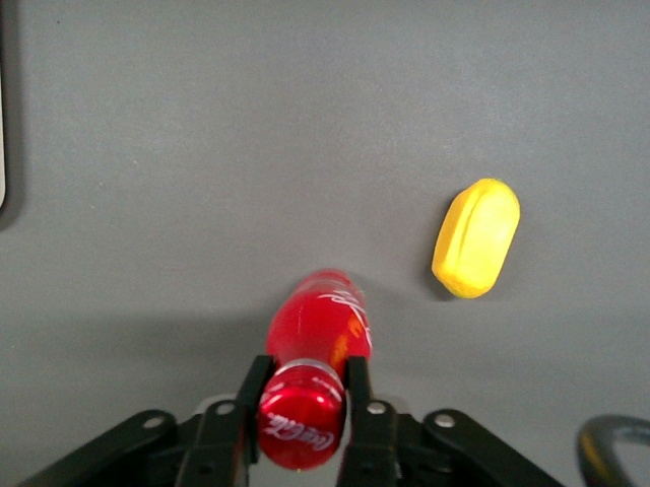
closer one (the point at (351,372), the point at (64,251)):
the point at (351,372)
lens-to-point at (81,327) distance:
30.4 centimetres
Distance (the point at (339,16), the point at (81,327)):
31.0 centimetres
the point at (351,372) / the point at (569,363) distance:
25.8 centimetres
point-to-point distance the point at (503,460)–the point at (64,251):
32.7 centimetres
